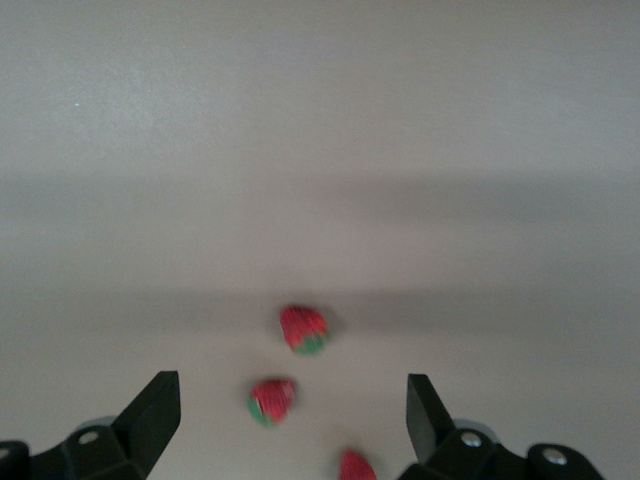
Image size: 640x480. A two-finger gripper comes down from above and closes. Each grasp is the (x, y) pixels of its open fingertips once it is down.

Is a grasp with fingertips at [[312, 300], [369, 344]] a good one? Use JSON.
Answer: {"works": false, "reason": "slips"}

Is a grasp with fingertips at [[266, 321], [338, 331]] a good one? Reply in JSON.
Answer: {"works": true}

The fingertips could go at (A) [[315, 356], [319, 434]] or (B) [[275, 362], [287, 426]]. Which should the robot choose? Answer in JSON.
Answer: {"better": "B", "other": "misses"}

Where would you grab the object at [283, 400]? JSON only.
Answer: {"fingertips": [[266, 359], [273, 432]]}

